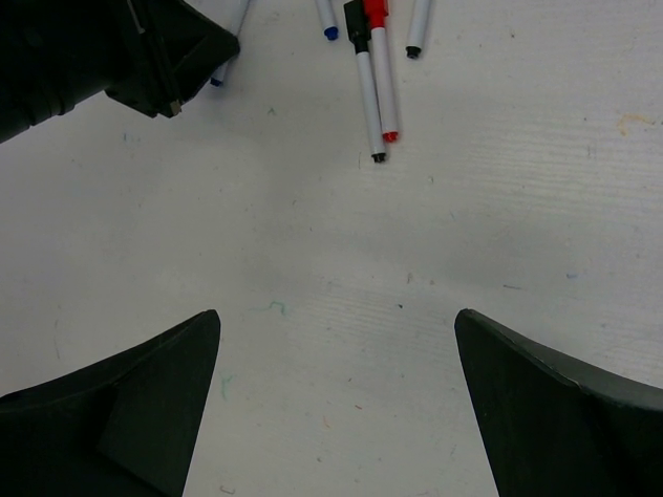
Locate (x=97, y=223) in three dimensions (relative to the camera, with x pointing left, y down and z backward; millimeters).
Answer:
(228, -24, -403)

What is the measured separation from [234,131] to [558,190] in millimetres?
233

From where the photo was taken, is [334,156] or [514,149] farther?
[334,156]

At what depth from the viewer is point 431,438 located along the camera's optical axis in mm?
274

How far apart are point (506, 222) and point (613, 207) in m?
0.06

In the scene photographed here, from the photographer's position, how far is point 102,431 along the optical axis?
0.08 meters

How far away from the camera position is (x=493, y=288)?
250 millimetres

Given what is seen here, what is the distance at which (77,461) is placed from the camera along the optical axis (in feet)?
0.23

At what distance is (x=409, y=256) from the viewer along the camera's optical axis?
0.27m

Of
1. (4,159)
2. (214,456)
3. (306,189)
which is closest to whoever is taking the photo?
(306,189)

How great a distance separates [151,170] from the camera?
366 mm

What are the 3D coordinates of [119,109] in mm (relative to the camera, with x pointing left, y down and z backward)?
(193, -126, -378)

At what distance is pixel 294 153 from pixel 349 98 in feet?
0.18

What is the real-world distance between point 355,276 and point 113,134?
0.879 ft

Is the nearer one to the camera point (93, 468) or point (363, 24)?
point (93, 468)

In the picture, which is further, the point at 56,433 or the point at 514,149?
the point at 514,149

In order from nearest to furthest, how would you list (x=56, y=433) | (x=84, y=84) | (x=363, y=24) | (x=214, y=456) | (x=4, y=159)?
(x=56, y=433), (x=84, y=84), (x=363, y=24), (x=214, y=456), (x=4, y=159)

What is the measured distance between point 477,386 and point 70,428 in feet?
0.35

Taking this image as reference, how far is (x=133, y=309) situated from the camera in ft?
1.28

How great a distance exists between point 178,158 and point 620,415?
35.2 centimetres

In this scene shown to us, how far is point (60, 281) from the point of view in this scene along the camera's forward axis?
17.16 inches

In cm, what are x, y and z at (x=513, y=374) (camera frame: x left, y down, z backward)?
(-4.6, 3.2, -10.1)

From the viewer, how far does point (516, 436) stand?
99 mm
